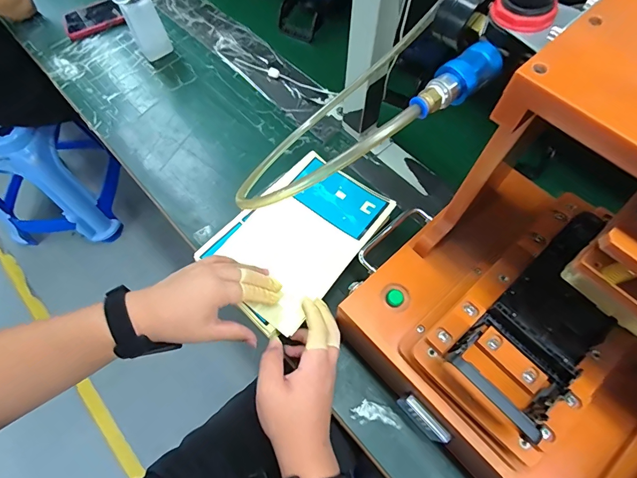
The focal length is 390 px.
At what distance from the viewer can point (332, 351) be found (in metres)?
0.407

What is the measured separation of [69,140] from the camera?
1422 mm

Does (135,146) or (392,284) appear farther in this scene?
(135,146)

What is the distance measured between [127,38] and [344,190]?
0.592 m

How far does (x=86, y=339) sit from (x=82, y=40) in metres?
0.689

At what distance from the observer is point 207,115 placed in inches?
26.25

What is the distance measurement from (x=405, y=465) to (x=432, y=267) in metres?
0.233

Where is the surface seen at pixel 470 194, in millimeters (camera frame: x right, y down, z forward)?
(131, -39, 343)

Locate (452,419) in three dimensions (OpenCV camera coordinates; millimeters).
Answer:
(122, 166, 365)

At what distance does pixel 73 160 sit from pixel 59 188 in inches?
18.30

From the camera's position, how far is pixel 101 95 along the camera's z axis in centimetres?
69.7

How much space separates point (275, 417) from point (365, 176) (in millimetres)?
377

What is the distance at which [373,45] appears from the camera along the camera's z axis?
18.86 inches

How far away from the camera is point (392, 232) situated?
497 mm

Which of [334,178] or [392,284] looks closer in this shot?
[392,284]

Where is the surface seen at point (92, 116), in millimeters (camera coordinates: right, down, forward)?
(-418, -226, 683)

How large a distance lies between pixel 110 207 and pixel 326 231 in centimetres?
117.0

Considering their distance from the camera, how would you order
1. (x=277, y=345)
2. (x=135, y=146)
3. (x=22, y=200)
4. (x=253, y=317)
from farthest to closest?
(x=22, y=200) > (x=135, y=146) > (x=253, y=317) > (x=277, y=345)

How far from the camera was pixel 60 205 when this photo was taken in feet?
3.910

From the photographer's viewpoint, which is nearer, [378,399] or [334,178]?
[378,399]

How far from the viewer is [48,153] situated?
106.1cm

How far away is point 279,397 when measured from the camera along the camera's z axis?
1.212 feet

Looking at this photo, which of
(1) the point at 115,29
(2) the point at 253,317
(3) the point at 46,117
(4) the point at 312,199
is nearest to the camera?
(2) the point at 253,317
